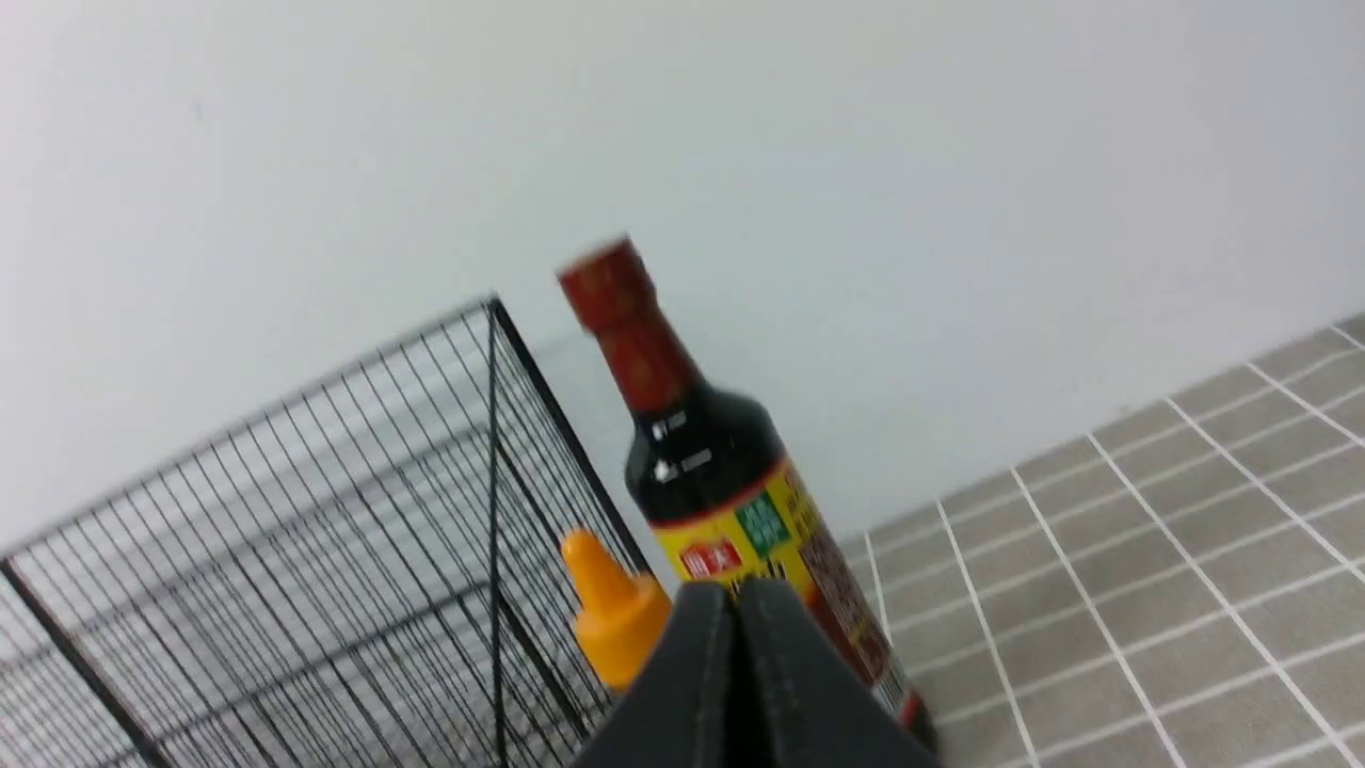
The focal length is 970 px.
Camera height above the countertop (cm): 29.0
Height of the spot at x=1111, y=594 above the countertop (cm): 0.0
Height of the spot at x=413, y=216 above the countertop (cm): 30.4
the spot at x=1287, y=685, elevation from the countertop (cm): 0.0
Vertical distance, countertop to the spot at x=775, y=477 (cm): 15.1
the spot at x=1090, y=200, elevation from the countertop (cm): 13.1
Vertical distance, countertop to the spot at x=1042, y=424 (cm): 1.6
